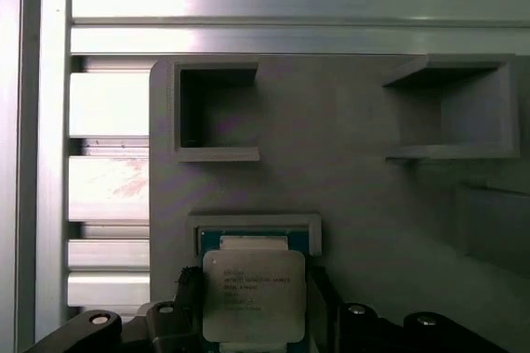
Can I get the width of the grey holder block @ <457, 99>? 4.6 centimetres
Report the depth value at the grey holder block @ <457, 99>. 15.5 centimetres
